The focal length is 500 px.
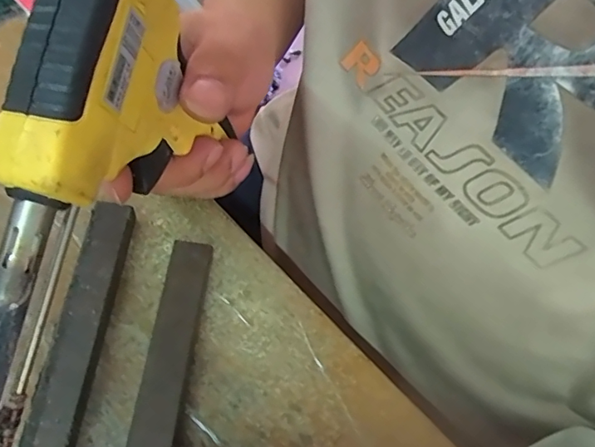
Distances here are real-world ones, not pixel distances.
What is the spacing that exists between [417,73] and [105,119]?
16.5 cm

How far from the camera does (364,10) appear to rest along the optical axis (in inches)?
10.33

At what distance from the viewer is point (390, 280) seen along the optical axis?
0.902 ft

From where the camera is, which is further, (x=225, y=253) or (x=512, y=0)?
(x=225, y=253)

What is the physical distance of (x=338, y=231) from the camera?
29.0cm

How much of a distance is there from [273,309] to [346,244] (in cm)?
5.9

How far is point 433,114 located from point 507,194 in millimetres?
53

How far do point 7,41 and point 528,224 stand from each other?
1.065 feet

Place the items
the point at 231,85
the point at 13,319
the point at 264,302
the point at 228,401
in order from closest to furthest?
the point at 13,319 < the point at 231,85 < the point at 228,401 < the point at 264,302

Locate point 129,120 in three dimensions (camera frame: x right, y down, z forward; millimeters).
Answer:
(-60, -36, 172)

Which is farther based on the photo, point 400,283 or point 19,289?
point 400,283

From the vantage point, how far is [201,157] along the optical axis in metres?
0.230

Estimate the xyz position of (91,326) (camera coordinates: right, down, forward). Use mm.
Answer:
(-96, 48, 223)

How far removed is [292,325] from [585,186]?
0.472 ft

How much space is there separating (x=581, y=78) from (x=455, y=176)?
0.063m

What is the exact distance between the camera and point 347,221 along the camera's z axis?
28.6 cm

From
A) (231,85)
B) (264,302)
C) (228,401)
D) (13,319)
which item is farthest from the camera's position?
(264,302)

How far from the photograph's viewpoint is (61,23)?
5.73 inches

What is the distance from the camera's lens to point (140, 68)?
17.0 centimetres

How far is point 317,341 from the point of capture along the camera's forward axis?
0.256 m

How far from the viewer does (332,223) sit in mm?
291

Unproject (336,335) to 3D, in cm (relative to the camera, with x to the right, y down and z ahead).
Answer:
(1.9, 5.8, 26.0)

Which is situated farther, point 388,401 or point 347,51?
point 347,51
